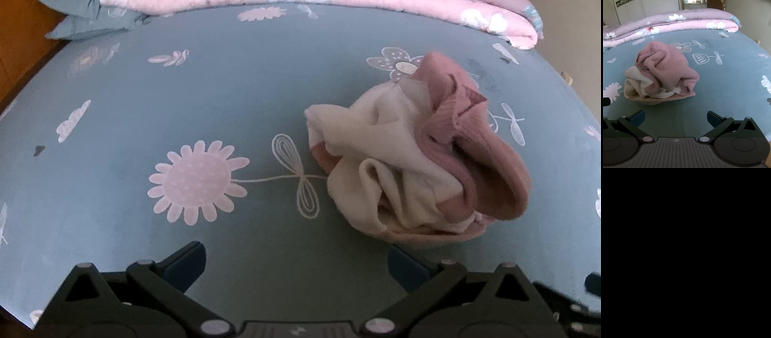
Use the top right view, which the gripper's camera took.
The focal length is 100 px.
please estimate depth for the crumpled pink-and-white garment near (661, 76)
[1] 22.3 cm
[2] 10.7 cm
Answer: [1]
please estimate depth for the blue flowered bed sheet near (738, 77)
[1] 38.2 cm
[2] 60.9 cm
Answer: [1]
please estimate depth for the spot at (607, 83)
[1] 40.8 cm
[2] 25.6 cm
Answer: [1]
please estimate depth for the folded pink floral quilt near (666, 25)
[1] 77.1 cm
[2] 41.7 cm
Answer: [1]
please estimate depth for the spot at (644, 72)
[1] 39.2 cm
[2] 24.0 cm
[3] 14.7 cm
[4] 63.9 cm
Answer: [2]
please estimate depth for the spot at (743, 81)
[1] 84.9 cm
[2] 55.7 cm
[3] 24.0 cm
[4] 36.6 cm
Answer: [4]
